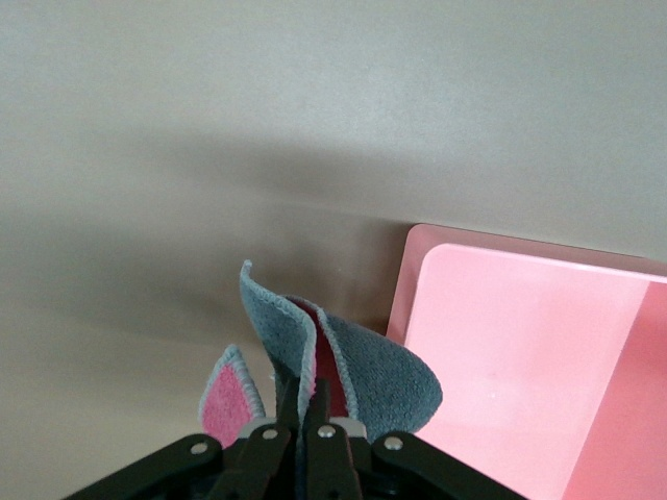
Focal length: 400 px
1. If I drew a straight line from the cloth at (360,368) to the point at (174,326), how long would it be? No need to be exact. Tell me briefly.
Just about 0.26 metres.
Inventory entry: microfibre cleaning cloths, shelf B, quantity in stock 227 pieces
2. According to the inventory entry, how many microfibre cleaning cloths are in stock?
There are 227 pieces in stock.
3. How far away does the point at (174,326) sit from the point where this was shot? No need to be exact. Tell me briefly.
Depth: 0.37 metres.
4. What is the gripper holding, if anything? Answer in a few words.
A blue-grey and pink cloth
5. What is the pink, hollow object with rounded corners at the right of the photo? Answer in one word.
Bin
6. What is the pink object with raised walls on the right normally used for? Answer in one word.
Storage
